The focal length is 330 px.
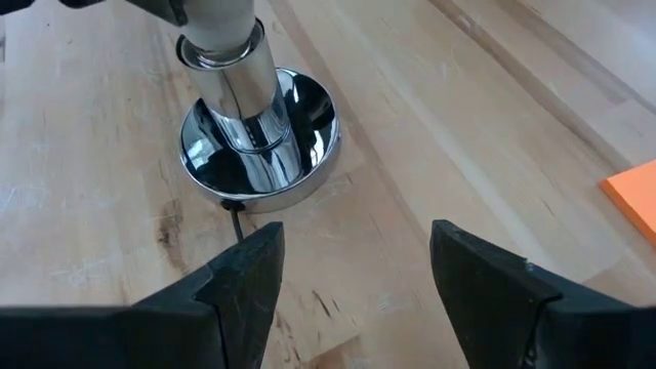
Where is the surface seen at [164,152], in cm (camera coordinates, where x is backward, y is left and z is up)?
(-21.8, 10.7, 2.1)

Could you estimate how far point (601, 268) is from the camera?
6.29 inches

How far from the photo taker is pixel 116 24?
29.3cm

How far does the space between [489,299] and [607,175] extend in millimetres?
165

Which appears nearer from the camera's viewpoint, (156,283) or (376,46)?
(156,283)

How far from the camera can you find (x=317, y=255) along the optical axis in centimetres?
17.6

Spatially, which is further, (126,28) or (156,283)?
(126,28)

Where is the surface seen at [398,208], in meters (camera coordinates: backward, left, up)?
(-0.185, -0.040, -0.013)

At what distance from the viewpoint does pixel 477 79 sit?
8.89 inches

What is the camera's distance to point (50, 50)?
283 mm

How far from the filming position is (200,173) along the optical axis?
189mm

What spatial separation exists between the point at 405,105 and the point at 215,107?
0.399 feet

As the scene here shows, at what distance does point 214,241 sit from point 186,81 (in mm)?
134

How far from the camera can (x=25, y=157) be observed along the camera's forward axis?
0.227 meters

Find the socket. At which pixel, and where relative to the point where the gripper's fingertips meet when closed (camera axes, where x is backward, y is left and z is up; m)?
(256, 129), offset (-0.067, 0.047, 0.048)

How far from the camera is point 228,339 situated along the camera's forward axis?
0.062m

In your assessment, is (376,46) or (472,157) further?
(376,46)

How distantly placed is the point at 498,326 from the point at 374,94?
0.180 meters
